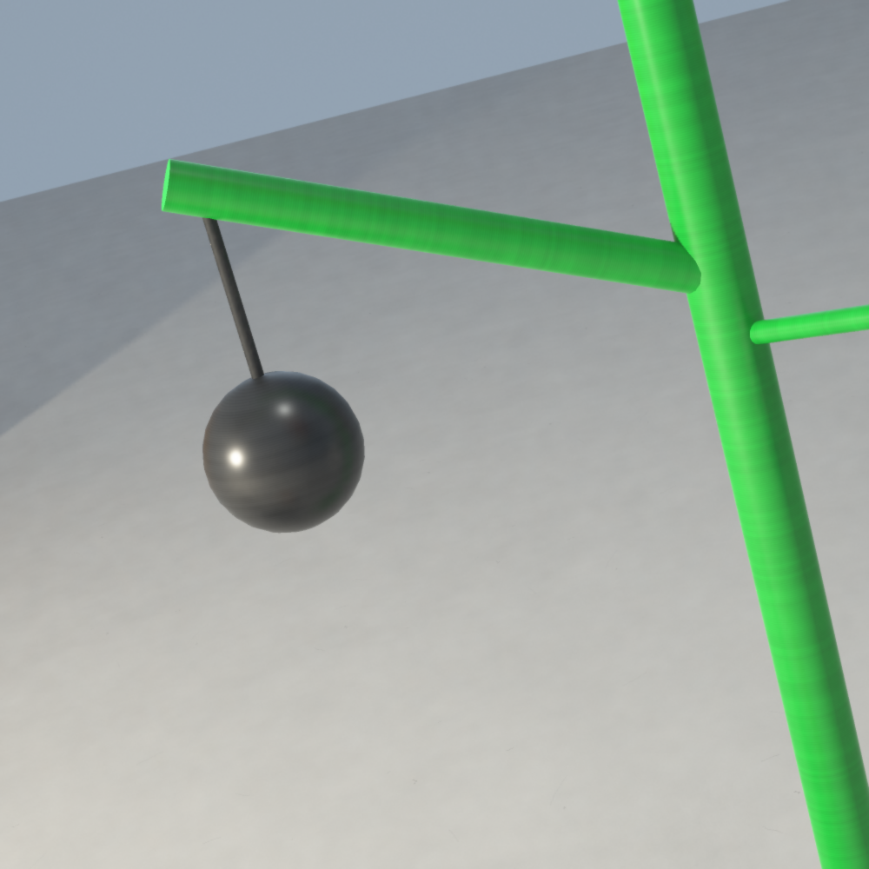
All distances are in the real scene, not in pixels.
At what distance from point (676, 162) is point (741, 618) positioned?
638 mm

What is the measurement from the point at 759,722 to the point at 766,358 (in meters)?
0.492

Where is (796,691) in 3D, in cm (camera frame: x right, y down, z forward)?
(10.5, 7.4, 51.3)

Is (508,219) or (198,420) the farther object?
(198,420)

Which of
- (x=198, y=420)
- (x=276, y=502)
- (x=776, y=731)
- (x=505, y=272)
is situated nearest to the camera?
(x=276, y=502)

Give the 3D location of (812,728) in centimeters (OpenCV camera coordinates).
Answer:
(11.0, 8.5, 51.5)

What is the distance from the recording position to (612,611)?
1.131 metres

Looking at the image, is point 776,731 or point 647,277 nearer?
point 647,277

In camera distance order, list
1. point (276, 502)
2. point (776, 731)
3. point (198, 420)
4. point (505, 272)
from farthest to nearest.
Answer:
1. point (505, 272)
2. point (198, 420)
3. point (776, 731)
4. point (276, 502)

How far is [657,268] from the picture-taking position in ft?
1.560

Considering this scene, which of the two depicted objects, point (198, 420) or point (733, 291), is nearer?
point (733, 291)

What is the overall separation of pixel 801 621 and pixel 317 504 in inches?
5.79

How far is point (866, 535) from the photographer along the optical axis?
3.729ft

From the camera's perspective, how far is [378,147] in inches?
151.26

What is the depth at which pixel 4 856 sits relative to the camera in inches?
40.56

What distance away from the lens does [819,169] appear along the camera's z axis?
2312 millimetres

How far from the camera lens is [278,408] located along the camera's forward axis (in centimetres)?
45.2

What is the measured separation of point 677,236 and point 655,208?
1.909 meters

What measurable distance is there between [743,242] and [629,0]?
0.072 m

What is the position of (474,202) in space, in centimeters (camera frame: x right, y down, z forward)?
(6.2, -36.5, 279.7)

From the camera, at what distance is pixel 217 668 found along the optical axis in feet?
3.999

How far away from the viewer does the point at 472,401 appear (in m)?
1.695
